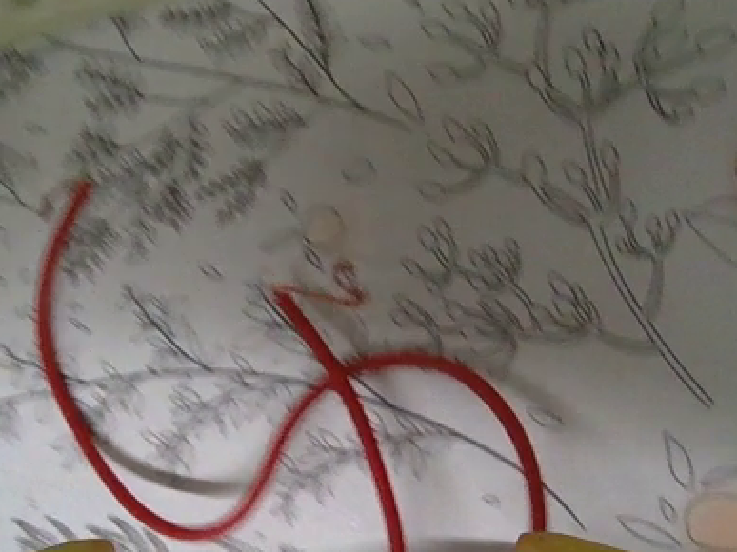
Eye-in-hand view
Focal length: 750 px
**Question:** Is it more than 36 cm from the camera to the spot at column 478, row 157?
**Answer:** No

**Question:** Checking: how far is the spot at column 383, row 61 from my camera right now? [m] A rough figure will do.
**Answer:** 0.15 m

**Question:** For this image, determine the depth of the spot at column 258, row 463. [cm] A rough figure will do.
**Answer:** 16 cm

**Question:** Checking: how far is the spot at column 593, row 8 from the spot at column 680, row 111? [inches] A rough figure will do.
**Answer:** 1 in

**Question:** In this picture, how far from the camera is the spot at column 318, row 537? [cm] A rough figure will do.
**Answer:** 16 cm

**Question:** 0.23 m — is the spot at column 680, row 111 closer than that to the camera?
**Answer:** Yes

